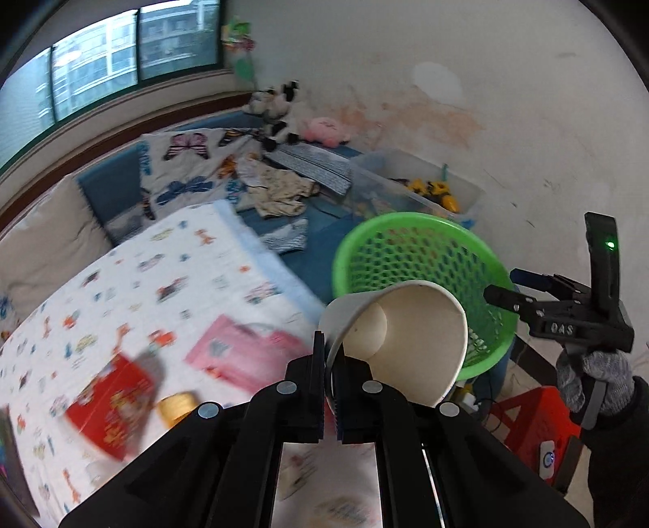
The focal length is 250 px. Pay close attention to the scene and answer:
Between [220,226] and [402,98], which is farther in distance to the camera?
[402,98]

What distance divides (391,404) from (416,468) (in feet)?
0.085

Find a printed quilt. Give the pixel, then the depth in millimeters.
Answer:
(162, 284), 320 millimeters

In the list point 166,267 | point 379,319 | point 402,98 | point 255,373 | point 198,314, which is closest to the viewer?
point 379,319

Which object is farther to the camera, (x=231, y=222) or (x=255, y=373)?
(x=231, y=222)

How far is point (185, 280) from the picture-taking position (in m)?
0.330

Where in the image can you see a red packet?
[114,406]

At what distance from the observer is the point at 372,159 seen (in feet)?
2.879

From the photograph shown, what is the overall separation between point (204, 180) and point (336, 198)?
57.3cm

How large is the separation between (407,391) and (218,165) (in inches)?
44.02

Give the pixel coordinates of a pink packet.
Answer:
(243, 353)

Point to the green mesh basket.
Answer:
(414, 244)

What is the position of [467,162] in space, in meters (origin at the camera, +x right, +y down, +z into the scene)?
(0.525, -0.416, 0.733)

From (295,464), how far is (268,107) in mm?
1388

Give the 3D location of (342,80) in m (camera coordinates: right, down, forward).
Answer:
(0.089, -0.900, 0.884)

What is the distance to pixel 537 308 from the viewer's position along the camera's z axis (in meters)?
0.143

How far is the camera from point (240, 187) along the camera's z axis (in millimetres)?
969

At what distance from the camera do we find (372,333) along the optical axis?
0.171 metres

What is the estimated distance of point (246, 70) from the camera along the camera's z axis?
1.063 m

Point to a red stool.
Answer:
(531, 423)

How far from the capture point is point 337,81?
2.960 feet

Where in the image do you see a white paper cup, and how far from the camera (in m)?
[406,341], 0.147 m

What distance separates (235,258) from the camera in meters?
0.366
